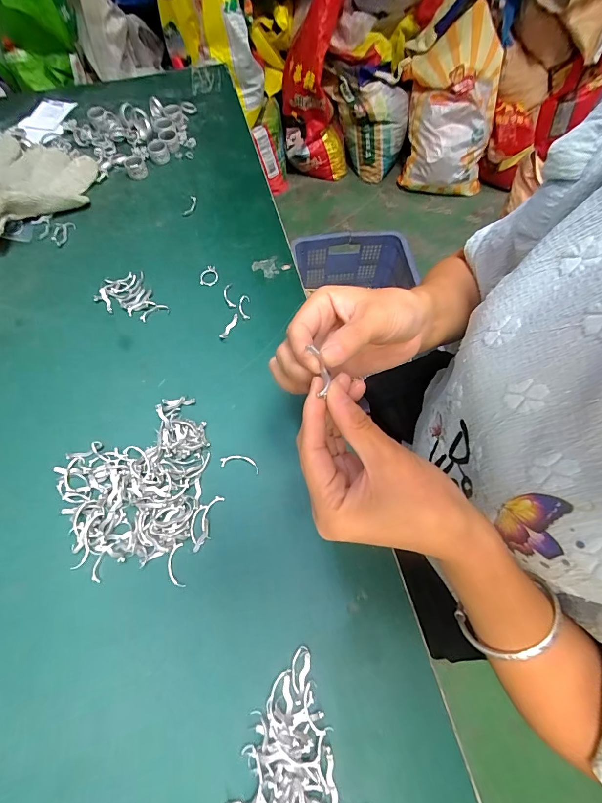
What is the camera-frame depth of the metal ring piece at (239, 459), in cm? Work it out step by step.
Opposite edges: (219, 459), (257, 466)
Physical size across the line of sight ≈ 3.6 cm
Apparent size = √((257 − 219)² + (466 − 459)²) = 39 px
Focal length ≈ 360 px
Depth = focal length × physical size ÷ apparent size = 360 × 3.6 ÷ 39 = 33.2 cm
